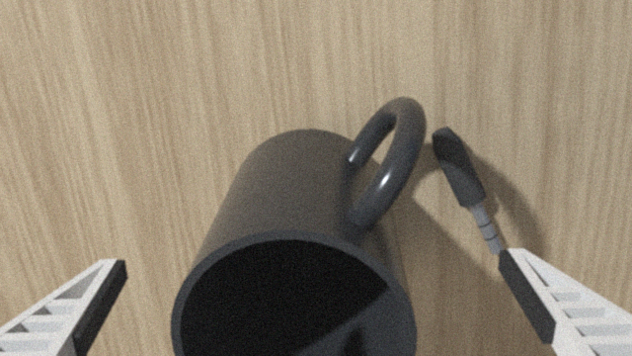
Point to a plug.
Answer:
(464, 182)

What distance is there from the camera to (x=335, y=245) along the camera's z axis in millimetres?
156

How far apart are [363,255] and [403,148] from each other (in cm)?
3.4

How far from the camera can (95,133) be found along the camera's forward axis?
25.3cm

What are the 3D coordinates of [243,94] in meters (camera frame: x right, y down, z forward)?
(-0.032, -0.037, 0.244)

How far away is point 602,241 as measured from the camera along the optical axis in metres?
0.262

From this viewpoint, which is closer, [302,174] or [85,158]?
[302,174]

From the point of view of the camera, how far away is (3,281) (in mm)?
284

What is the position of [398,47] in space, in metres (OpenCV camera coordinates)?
(0.035, -0.055, 0.234)

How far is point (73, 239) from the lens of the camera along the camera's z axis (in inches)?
10.77

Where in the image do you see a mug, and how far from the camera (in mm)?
(306,276), 268 mm

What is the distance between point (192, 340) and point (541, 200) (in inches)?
6.64

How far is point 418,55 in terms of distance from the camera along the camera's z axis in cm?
23.5

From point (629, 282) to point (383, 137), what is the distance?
15.1cm

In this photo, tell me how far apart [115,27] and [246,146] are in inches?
2.96

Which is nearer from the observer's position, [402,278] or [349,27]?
[402,278]

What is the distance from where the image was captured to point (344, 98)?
243 millimetres

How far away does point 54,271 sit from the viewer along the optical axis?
28.1 cm

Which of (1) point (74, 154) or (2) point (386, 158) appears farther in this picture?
(1) point (74, 154)
